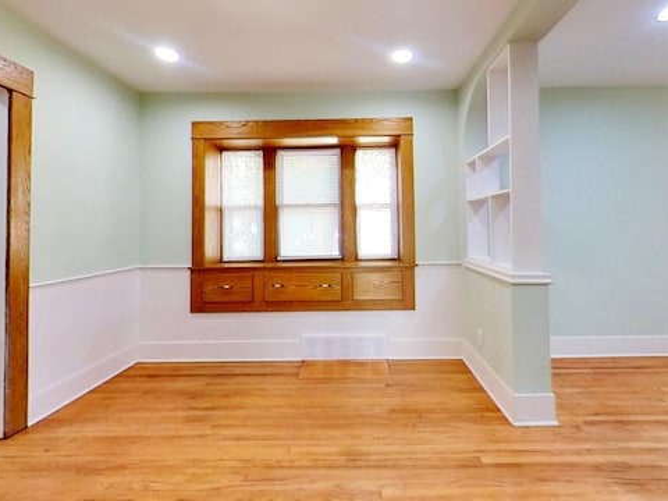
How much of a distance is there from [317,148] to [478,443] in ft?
9.94

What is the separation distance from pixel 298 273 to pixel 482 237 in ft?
5.45

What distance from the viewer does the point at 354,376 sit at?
11.9 ft

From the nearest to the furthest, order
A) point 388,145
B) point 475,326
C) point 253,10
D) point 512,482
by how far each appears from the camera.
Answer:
point 512,482, point 253,10, point 475,326, point 388,145

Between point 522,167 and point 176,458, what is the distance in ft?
8.16

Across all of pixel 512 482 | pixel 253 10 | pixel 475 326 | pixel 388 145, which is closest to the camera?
pixel 512 482

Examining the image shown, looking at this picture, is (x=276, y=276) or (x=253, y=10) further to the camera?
(x=276, y=276)

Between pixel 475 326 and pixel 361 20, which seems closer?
pixel 361 20

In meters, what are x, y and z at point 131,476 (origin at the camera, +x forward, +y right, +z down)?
(2.20, -0.95, 1.06)

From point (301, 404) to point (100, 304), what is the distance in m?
1.78

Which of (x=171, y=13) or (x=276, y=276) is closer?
(x=171, y=13)

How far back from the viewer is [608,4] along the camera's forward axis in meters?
2.57

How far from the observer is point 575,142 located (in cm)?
397

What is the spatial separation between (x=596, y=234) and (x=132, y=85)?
14.0 ft

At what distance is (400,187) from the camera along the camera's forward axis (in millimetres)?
4184

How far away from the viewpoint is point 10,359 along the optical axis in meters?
2.67

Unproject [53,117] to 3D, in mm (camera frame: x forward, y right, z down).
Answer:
(3066, -1808, -861)

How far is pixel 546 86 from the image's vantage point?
156 inches

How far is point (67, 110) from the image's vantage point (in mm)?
3216

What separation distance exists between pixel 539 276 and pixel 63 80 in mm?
3341

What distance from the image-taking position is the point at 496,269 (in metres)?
2.96

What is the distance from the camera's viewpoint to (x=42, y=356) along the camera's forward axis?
296 centimetres

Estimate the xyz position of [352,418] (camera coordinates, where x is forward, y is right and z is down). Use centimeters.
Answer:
(280, 12, 103)
